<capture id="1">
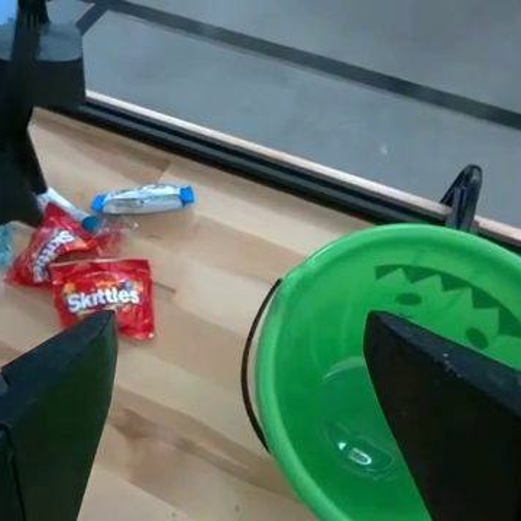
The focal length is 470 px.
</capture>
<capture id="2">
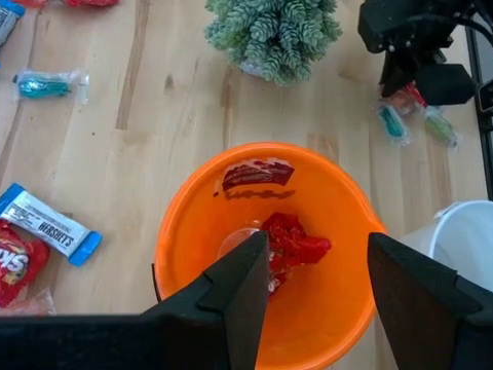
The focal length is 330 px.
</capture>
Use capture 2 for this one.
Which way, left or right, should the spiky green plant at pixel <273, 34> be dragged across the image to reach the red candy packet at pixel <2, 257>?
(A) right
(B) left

(B) left

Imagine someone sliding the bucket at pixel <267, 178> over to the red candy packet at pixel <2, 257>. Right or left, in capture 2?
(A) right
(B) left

(B) left

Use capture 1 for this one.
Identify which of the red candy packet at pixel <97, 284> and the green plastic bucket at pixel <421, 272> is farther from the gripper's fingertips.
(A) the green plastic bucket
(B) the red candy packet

(B) the red candy packet

